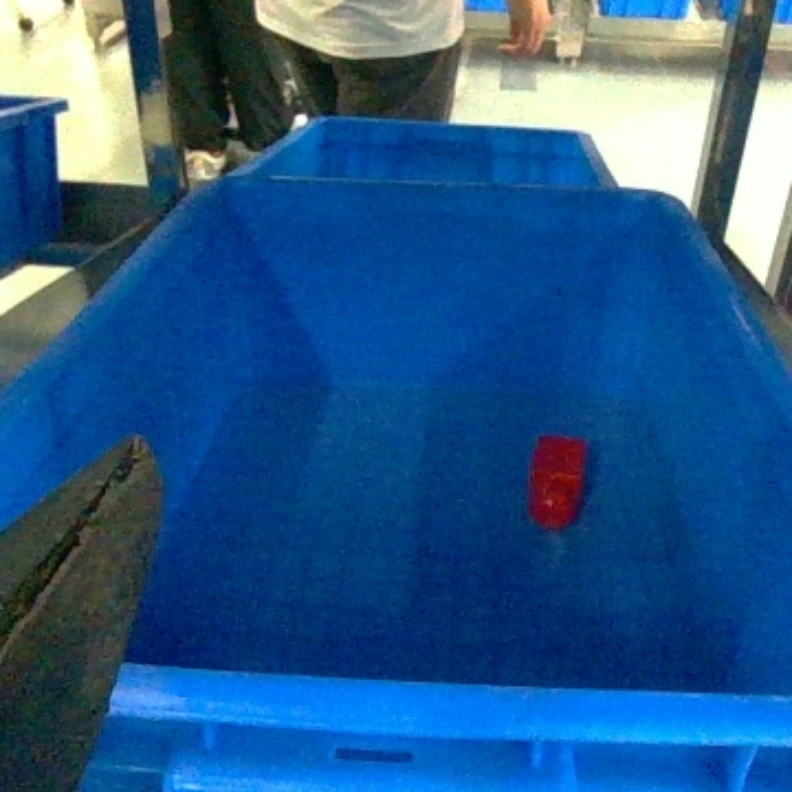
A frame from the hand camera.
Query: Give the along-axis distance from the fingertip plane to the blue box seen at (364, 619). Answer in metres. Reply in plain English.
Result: The axial distance from the jaws to the blue box seen at (364, 619) is 0.245 metres.
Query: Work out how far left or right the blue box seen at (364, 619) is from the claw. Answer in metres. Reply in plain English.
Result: The off-center distance of the blue box seen at (364, 619) from the gripper centerline is 0.048 metres to the left.
